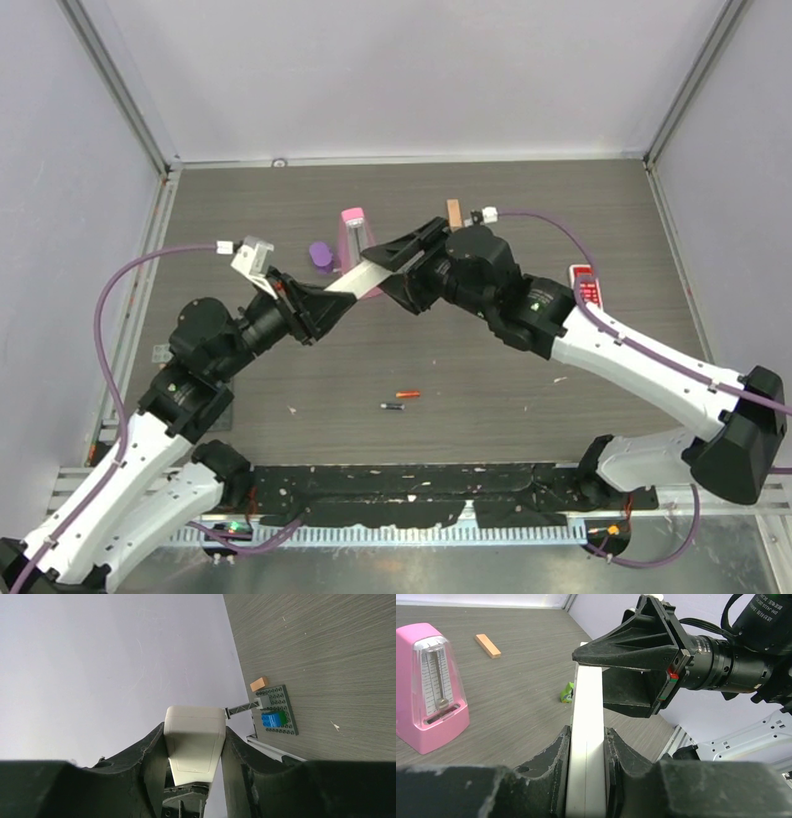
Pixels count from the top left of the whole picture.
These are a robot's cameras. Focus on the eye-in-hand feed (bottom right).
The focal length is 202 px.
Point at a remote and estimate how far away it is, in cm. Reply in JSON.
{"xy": [589, 697], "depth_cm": 13.8}
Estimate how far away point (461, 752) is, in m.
0.361
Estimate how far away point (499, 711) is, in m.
0.448
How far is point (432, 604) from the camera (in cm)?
52.6
